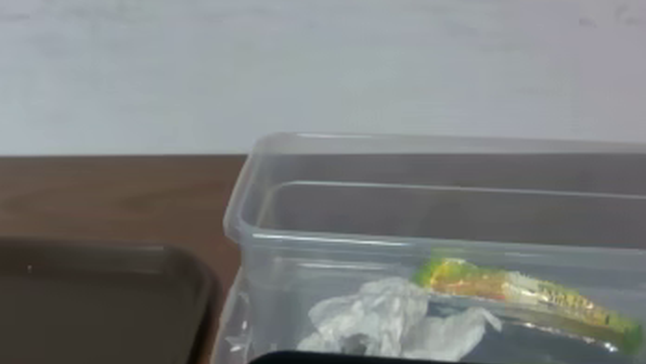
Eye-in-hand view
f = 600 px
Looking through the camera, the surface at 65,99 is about 0.587 metres away.
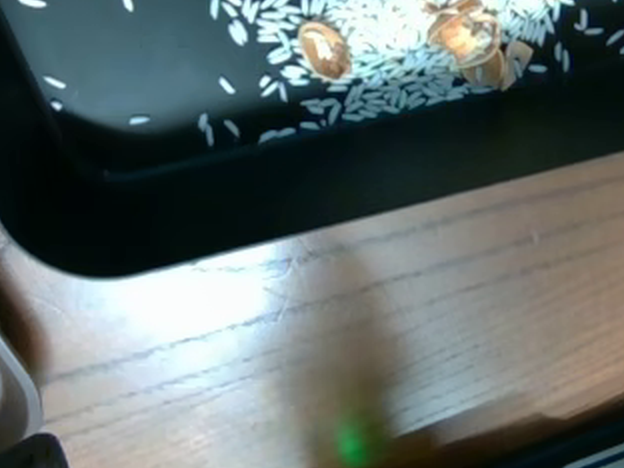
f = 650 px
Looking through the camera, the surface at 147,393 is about 0.265 metres away.
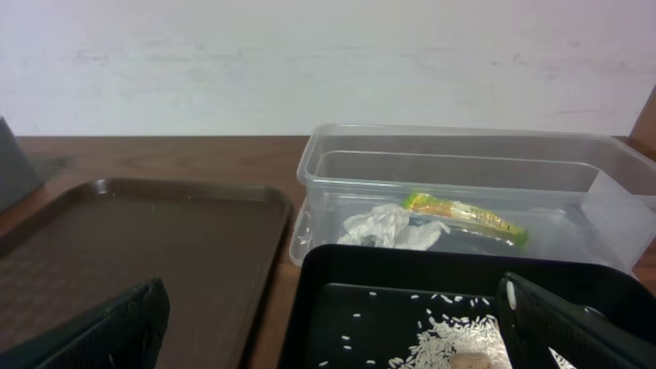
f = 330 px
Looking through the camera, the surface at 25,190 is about 0.451 metres away.
